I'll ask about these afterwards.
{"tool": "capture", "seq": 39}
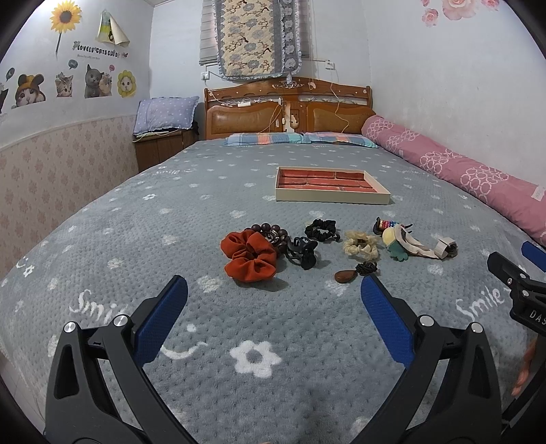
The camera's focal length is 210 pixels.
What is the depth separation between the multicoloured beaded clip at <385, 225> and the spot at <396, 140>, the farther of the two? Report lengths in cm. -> 93.7 cm.
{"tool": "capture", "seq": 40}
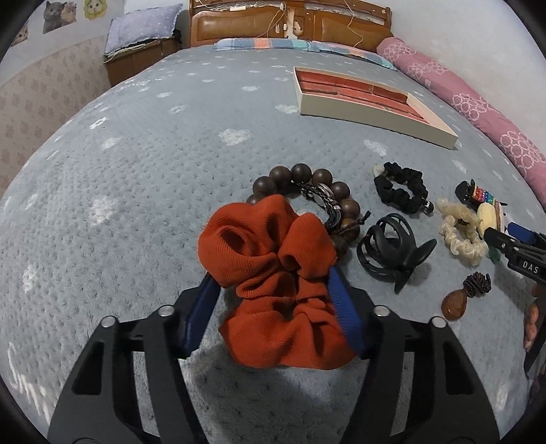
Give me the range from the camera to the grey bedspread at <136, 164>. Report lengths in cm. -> 20.4 cm.
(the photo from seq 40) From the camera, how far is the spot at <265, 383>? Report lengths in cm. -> 9.2 cm.
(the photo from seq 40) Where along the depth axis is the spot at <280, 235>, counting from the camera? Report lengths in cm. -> 10.8 cm.
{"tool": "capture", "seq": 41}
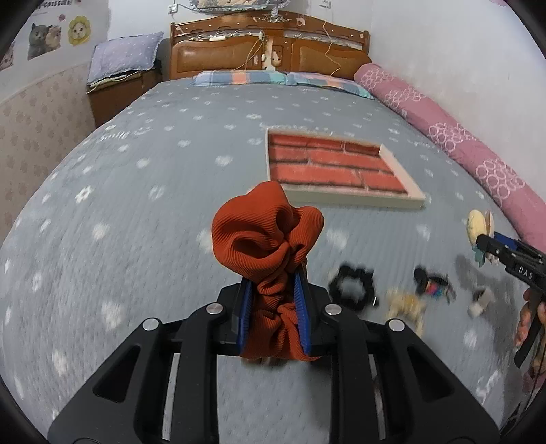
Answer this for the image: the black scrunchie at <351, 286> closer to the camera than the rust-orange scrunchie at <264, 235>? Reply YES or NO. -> NO.
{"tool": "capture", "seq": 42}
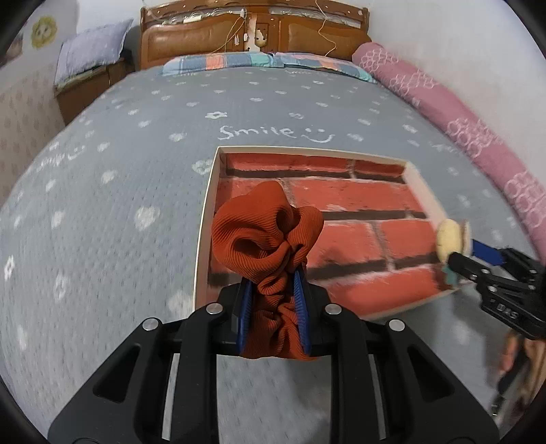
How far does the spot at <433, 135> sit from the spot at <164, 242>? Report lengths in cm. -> 85.1 cm.
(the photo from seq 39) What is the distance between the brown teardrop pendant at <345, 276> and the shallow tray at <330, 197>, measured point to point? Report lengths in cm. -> 29.3 cm.
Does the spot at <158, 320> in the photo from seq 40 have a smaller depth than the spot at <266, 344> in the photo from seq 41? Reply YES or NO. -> YES.
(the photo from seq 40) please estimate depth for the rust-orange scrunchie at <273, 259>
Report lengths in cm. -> 10.3 cm.
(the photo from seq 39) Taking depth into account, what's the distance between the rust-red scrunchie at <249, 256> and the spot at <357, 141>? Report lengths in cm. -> 165.4 cm.
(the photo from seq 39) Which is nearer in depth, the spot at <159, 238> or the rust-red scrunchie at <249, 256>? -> The rust-red scrunchie at <249, 256>.
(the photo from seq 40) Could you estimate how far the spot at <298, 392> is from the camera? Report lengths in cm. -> 8.8 cm.
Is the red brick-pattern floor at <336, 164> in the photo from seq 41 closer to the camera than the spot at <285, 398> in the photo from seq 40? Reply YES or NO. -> NO.
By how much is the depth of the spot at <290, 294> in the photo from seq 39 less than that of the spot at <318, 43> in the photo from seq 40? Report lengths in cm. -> 80.0 cm.
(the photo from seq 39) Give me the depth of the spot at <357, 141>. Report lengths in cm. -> 161.1 cm.
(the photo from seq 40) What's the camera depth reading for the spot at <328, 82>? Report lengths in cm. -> 43.4 cm.
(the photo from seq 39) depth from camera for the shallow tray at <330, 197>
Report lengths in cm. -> 54.8 cm.
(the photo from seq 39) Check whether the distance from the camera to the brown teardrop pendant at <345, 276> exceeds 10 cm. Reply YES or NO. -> YES.
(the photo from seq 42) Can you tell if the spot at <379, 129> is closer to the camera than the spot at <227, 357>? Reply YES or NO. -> NO.
